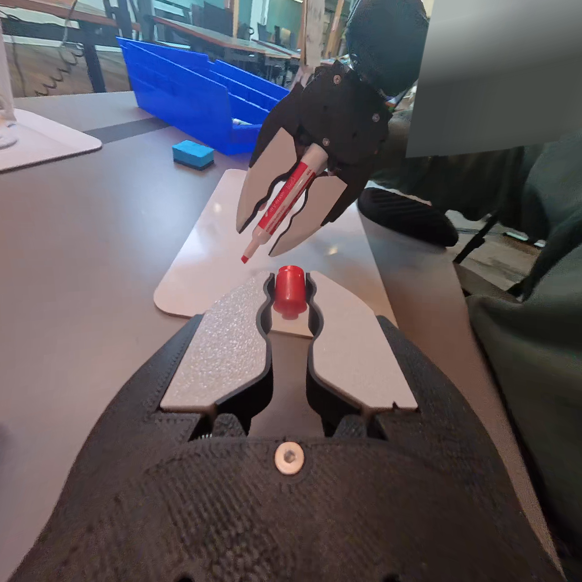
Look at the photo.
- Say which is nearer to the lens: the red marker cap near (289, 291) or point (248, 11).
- The red marker cap near (289, 291).
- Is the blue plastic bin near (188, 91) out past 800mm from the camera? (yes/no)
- No.
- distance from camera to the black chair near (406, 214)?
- 41.2cm.
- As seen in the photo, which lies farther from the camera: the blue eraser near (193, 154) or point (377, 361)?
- The blue eraser near (193, 154).
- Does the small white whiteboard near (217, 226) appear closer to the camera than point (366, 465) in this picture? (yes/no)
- No.
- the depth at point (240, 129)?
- 42.7cm.
